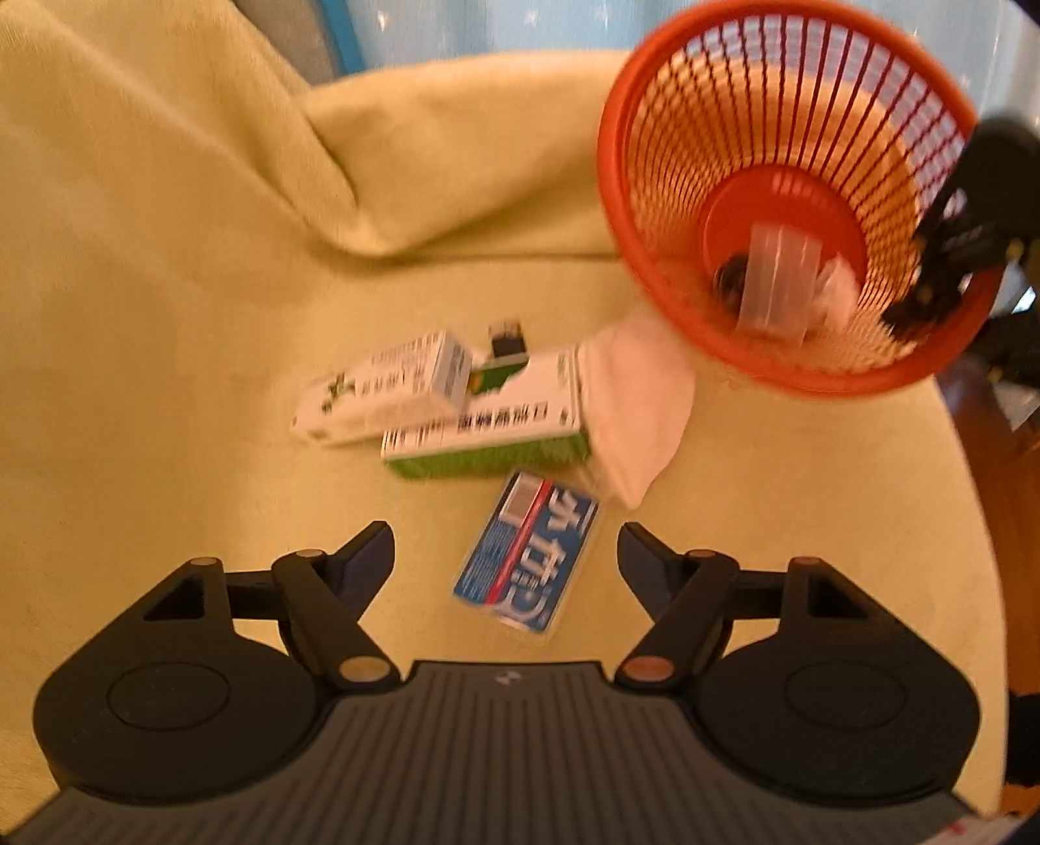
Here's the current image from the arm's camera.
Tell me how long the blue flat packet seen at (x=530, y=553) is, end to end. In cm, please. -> I'd put the blue flat packet seen at (x=530, y=553) at 7.2 centimetres.
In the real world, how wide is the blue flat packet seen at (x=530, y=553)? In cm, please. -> It's about 4.9 centimetres across.
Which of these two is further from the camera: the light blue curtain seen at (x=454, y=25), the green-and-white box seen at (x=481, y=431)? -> The light blue curtain, it's more distant.
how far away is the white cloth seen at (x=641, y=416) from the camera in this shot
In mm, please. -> It's 249 millimetres away.
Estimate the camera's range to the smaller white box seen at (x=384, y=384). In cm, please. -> Maybe 25.5 centimetres.
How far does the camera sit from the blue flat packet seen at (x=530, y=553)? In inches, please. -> 9.0 inches or so.
